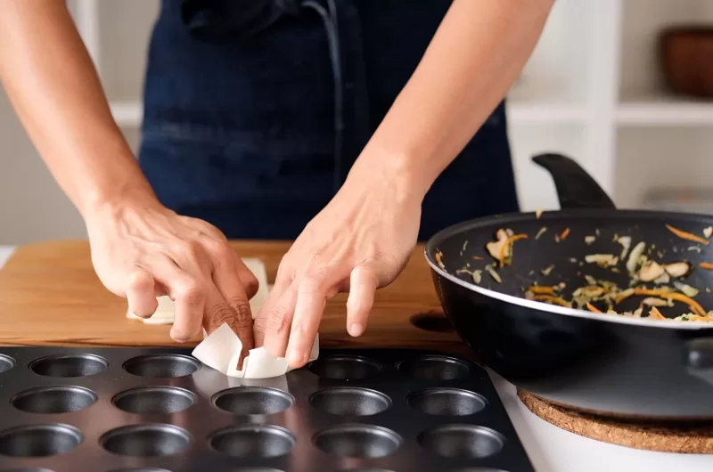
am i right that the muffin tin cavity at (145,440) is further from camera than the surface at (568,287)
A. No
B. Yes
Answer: A.
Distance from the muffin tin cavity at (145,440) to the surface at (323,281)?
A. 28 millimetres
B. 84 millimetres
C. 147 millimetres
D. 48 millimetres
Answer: C.
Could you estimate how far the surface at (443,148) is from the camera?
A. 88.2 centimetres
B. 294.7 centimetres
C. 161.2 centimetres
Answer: A.
